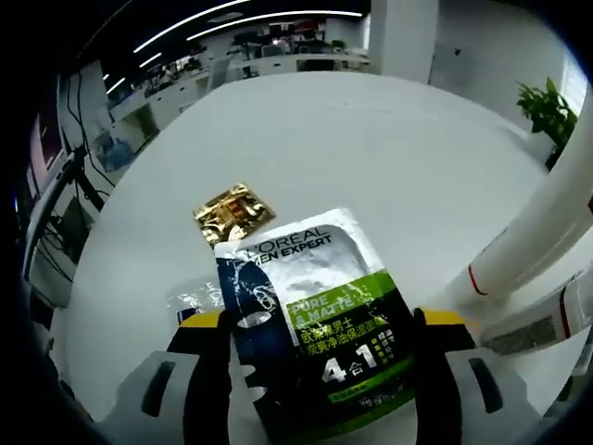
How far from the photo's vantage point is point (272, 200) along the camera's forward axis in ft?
0.59

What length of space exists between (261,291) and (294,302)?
24 millimetres

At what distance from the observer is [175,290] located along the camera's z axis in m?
0.13

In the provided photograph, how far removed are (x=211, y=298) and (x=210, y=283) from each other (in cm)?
1.3

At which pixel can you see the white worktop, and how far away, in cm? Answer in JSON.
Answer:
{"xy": [371, 139], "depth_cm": 25.2}

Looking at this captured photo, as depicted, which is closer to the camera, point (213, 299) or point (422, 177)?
point (213, 299)

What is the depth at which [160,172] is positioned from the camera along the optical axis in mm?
231

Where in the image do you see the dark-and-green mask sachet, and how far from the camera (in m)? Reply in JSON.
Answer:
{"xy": [310, 320], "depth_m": 0.113}

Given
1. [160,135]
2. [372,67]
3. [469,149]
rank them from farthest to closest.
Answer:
1. [372,67]
2. [160,135]
3. [469,149]

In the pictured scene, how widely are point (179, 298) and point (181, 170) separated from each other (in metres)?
0.20

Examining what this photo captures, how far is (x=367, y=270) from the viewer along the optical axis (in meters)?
0.14

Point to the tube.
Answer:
(533, 236)

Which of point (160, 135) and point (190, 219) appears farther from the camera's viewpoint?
point (160, 135)

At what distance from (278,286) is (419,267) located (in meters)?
0.11

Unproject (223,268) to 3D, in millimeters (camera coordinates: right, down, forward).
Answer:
(-71, 31, 137)

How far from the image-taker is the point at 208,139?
0.28 meters

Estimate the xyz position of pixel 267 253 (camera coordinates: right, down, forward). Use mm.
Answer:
(-37, 19, 145)

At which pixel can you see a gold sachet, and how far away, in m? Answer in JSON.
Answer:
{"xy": [232, 213], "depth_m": 0.172}

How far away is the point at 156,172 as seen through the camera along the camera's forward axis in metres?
0.23

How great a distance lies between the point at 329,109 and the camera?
1.069 feet

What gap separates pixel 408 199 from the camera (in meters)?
0.18
